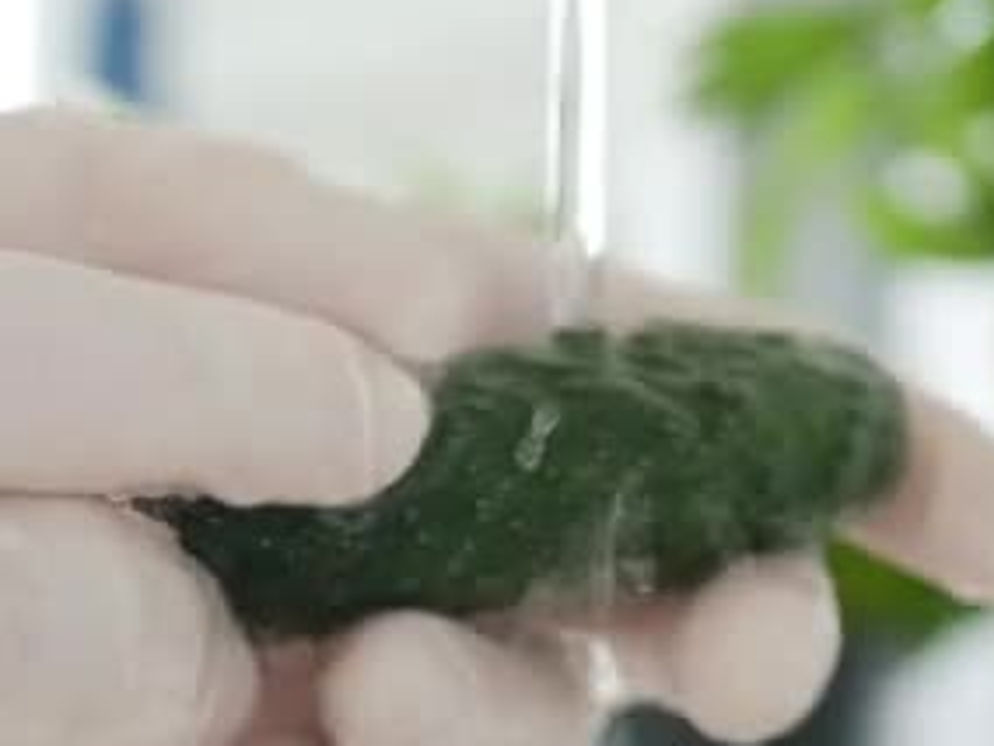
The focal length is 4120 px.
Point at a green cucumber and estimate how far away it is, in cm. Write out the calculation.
Pixel: (575, 478)
Endpoints: (211, 569), (904, 401)
Size in pixels = sqrt((904 - 211)**2 + (569 - 401)**2) = 713 px
True size ~ 9.0 cm
Depth = focal length * true size / size in pixels = 4120 * 9.0 / 713 = 52.0 cm
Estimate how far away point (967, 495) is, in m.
0.57
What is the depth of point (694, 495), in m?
0.53
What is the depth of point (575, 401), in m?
0.52
